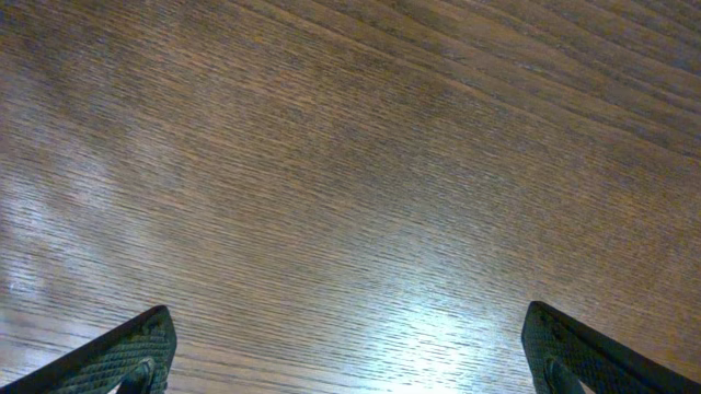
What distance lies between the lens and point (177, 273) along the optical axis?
0.147m

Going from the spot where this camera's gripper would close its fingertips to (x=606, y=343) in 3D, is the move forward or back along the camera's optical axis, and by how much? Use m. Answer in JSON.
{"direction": "back", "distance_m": 0.026}

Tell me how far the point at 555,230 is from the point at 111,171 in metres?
0.176

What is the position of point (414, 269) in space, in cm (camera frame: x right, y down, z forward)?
(2.6, 3.0, 15.0)

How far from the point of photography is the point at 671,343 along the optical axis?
0.553ft

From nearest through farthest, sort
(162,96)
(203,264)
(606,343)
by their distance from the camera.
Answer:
(606,343), (162,96), (203,264)

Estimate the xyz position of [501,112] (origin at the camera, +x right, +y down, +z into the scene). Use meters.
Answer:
(0.054, -0.031, 0.128)

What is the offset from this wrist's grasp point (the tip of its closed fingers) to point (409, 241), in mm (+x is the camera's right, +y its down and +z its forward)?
(24, -16, 50)

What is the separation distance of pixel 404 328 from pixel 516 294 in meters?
0.052

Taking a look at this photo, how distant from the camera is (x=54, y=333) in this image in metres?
0.154

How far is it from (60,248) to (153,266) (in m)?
0.036

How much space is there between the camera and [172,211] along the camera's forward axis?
5.40 inches

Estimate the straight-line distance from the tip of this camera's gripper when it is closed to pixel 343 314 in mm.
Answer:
64

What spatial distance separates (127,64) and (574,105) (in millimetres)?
157

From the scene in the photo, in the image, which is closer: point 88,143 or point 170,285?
point 88,143

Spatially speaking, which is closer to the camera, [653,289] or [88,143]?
[88,143]

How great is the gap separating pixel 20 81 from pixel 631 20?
0.683 feet

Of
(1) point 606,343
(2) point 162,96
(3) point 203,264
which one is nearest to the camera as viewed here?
(1) point 606,343

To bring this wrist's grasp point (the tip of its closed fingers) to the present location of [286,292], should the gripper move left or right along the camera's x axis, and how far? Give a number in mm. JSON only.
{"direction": "left", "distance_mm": 27}

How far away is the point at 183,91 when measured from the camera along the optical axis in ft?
0.401

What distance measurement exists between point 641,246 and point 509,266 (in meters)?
0.057

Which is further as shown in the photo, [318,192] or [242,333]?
[242,333]

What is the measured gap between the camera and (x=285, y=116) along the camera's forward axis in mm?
126

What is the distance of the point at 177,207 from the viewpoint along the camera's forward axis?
0.449ft

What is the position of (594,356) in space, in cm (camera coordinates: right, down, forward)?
(4.7, 3.1, 6.9)

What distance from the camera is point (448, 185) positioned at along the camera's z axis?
13.7 cm

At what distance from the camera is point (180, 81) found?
121 mm
